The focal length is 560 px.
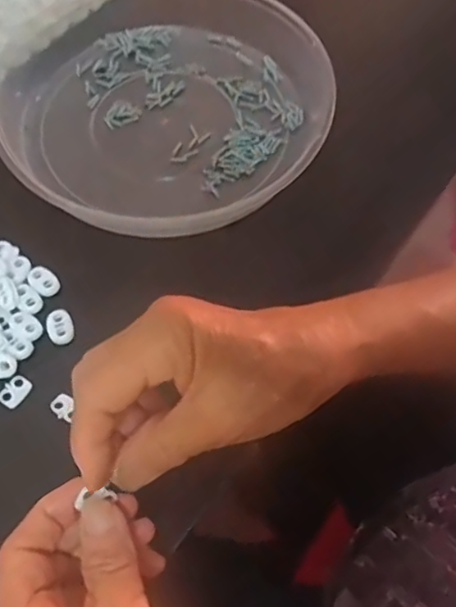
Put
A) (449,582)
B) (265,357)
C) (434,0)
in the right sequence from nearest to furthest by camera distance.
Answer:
1. (265,357)
2. (449,582)
3. (434,0)

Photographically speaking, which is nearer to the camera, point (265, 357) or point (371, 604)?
point (265, 357)

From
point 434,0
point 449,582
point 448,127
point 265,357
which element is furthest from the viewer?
point 448,127

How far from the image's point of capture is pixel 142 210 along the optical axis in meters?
0.397

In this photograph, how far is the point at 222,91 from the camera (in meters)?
0.448

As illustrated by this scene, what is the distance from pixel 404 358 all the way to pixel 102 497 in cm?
14.5

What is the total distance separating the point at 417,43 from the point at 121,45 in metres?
0.609

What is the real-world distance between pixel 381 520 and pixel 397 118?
2.551 ft

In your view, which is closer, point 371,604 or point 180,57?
point 371,604

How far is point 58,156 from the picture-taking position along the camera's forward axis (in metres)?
0.411

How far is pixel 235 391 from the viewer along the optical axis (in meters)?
0.217

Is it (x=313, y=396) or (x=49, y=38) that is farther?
(x=49, y=38)

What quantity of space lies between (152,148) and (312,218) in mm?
133

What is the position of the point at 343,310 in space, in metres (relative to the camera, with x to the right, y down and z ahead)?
(0.049, 0.003, 0.246)

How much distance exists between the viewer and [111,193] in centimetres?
40.1

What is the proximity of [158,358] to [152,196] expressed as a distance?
21.3 cm

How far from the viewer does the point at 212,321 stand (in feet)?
0.715

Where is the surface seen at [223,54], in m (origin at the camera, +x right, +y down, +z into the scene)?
(-0.004, -0.199, 0.464)

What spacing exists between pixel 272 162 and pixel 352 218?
754 mm

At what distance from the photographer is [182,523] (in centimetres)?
77.1

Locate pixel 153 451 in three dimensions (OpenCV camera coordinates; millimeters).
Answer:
(-31, 62, 232)

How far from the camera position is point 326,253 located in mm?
448

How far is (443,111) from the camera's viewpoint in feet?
3.198
